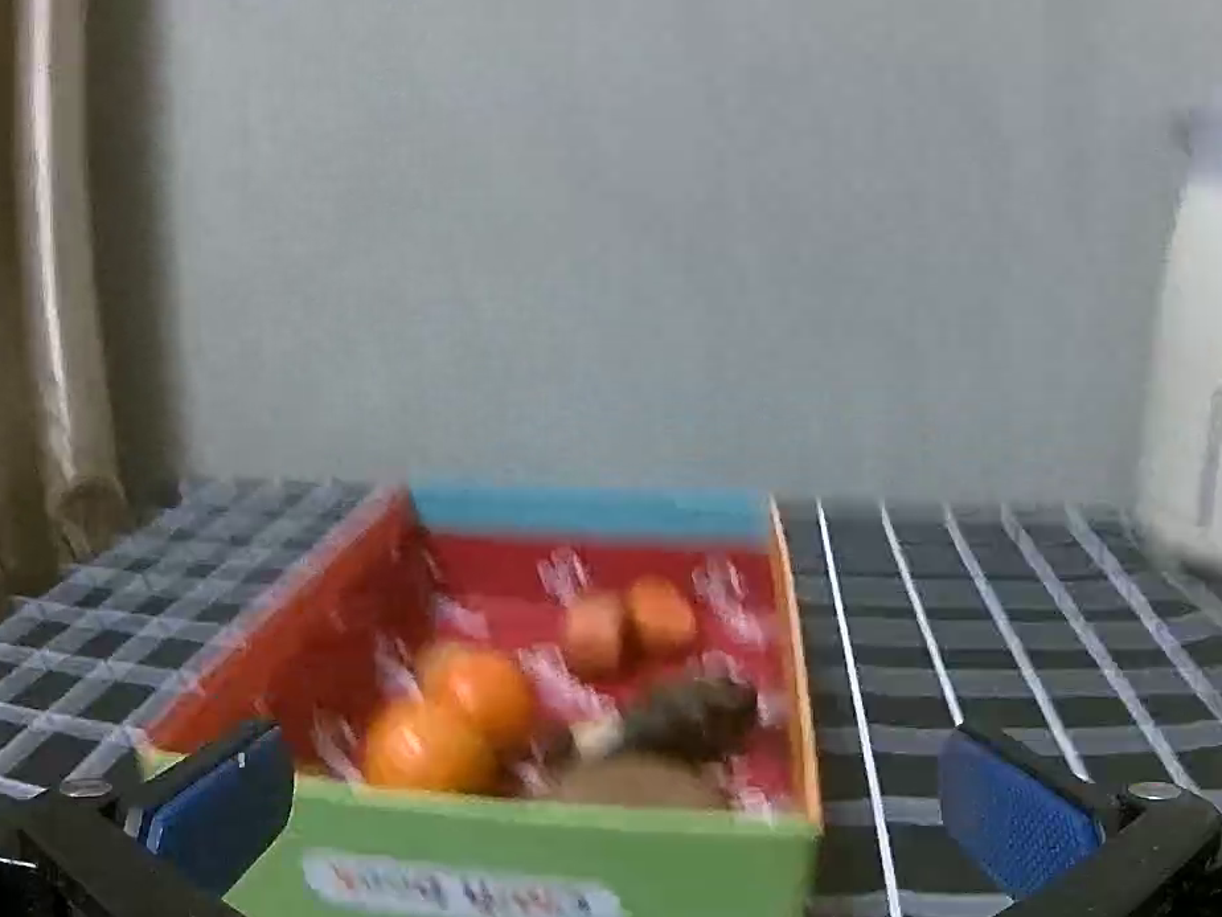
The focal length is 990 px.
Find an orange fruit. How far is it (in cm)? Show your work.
Pixel: (418, 744)
Edge pixels: (364, 741), (492, 749)
Apparent size = √((492 - 364)² + (749 - 741)²) = 128 px
Physical size ≈ 3.8 cm
Depth = focal length · physical size / apparent size = 990 · 3.8 / 128 = 29.4 cm
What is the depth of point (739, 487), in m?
0.63
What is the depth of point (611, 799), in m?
0.23
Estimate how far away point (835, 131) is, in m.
0.56
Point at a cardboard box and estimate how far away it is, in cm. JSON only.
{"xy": [484, 887], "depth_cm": 21.3}
